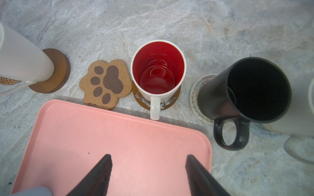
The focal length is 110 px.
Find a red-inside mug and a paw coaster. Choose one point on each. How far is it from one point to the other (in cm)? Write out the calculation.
Red-inside mug: pixel (158, 68), depth: about 23.5 cm
Paw coaster: pixel (105, 83), depth: about 27.1 cm
Offset across the image: about 12.8 cm
Depth offset = 27.1 - 23.5 = 3.6 cm
Straight-line distance = sqrt(offset across the image^2 + depth offset^2) = sqrt(12.8^2 + 3.6^2) = 13.3 cm
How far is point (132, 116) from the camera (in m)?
0.24
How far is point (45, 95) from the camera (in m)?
0.28
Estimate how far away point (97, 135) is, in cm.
25.0
